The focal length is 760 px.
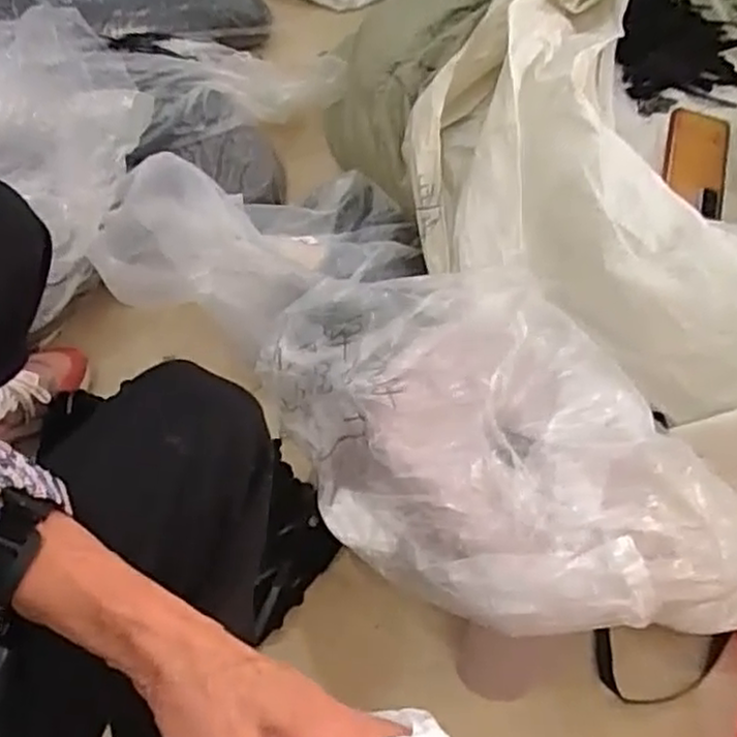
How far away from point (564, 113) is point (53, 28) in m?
0.623

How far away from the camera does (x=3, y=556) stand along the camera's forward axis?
0.987 feet

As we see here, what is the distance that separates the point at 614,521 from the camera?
2.141 ft

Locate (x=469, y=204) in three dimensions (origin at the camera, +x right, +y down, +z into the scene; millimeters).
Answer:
(118, -200, 928)

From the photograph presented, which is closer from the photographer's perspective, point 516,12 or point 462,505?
point 462,505

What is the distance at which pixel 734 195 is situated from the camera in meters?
1.078

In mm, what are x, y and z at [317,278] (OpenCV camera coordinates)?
(-54, -92, 766)

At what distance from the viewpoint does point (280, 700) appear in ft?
1.071

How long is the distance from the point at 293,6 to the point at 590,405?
94.5cm

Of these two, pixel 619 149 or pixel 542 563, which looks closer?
pixel 542 563

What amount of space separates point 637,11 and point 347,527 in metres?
0.869

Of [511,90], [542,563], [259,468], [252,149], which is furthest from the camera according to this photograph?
[252,149]

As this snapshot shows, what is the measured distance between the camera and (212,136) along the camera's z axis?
990mm

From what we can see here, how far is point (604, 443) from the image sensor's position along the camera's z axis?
0.705 meters

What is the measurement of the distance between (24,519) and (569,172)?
76.1cm

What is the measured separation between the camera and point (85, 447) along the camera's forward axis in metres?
0.416

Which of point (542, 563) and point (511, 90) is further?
point (511, 90)

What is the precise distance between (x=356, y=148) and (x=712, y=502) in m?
0.638

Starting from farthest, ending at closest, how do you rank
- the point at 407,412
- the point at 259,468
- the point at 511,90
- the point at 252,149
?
1. the point at 252,149
2. the point at 511,90
3. the point at 407,412
4. the point at 259,468

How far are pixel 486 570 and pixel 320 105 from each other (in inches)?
32.28

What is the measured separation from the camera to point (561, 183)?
0.905m

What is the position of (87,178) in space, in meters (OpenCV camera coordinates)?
(-0.298, -0.202, 0.759)

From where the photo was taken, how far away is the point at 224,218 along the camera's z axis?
0.827m
